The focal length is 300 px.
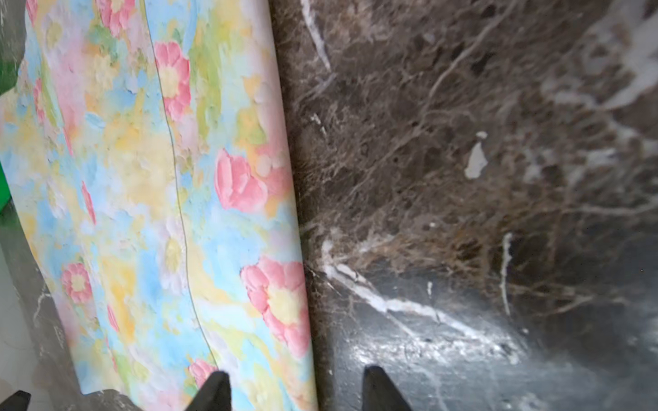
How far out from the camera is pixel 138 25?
0.178 metres

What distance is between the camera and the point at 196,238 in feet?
0.578

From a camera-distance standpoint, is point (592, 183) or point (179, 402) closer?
point (592, 183)

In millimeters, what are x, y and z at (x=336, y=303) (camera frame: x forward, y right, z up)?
(152, 3, -46)

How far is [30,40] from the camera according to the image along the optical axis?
0.882 ft

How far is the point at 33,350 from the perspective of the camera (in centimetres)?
59.4

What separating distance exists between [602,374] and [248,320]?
0.144 metres

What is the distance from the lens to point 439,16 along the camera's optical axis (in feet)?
0.360

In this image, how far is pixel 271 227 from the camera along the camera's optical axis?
0.469 feet

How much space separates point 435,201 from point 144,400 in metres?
0.309

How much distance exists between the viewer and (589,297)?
104 millimetres

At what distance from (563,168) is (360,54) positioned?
7.8 centimetres

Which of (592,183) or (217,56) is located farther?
(217,56)

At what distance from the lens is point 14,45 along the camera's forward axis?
1.061 feet

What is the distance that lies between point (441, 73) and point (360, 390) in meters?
0.138

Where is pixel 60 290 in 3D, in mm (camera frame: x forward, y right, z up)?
(335, -329, -97)

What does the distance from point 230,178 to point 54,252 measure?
0.333 meters

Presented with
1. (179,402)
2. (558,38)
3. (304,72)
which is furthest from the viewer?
(179,402)

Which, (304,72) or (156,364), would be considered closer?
(304,72)

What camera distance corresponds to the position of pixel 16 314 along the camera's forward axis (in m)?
0.589

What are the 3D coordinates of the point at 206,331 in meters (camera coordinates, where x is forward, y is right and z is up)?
(0.190, -0.081, -0.077)

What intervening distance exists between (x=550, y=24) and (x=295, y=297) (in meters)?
0.131

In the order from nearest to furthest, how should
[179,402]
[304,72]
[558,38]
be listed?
1. [558,38]
2. [304,72]
3. [179,402]
